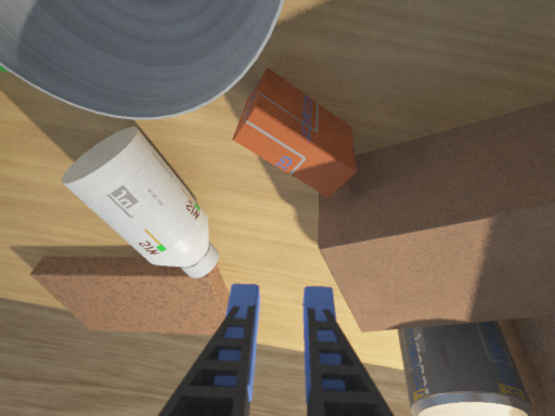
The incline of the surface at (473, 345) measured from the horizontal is 90°.
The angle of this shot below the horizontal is 46°.
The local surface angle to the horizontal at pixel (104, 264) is 90°.
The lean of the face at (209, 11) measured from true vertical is 57°.
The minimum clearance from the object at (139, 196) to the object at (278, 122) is 2.6 inches.
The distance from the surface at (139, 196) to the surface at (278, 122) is 3.9 inches.
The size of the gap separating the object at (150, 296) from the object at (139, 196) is 0.9 inches.
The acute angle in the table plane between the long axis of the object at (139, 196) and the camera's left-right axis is 65°.
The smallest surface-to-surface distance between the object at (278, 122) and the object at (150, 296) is 6.1 inches.
